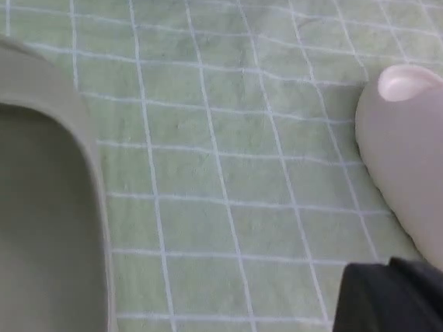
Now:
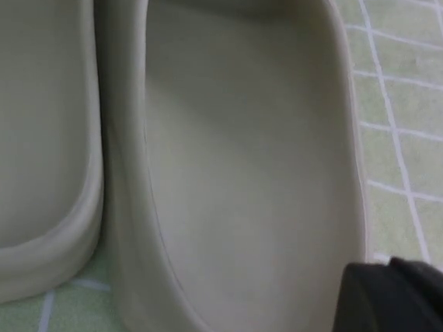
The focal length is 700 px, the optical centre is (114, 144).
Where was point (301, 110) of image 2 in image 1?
[72, 215]
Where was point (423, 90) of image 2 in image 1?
[182, 154]
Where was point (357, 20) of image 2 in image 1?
[135, 92]
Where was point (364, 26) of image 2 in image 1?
[139, 97]
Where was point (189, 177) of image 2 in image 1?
out of view
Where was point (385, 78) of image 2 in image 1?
[153, 148]
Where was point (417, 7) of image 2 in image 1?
[184, 69]
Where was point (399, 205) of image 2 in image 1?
[154, 267]
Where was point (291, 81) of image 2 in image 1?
[64, 190]
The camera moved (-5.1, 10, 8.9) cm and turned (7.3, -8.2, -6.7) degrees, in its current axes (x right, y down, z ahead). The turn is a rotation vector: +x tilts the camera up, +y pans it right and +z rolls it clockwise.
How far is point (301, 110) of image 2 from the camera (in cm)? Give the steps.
In image 1: (72, 215)
Lens distortion: small
Corrected for the turn = (72, 215) rotated by (-7.3, 8.2, 6.7) degrees = (159, 307)
Disparity in y = 307 − 110 = 197 px
Pixels from centre = 307 − 144 = 163 px
Depth = (focal length × move down − pixels from centre × move ahead) ÷ disparity = (700 × 10 − 163 × 8.9) ÷ 197 = (7000 − 1450.7) ÷ 197 = 5549.3 ÷ 197 = 28.2 cm
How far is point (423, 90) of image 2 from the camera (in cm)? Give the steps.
In image 1: (182, 154)
Lens distortion: small
Corrected for the turn = (182, 154) rotated by (-7.3, 8.2, 6.7) degrees = (279, 259)
Disparity in y = 259 − 90 = 169 px
Pixels from centre = 259 − 144 = 115 px
Depth = (focal length × move down − pixels from centre × move ahead) ÷ disparity = (700 × 10 − 115 × 8.9) ÷ 169 = (7000 − 1023.5) ÷ 169 = 5976.5 ÷ 169 = 35.4 cm
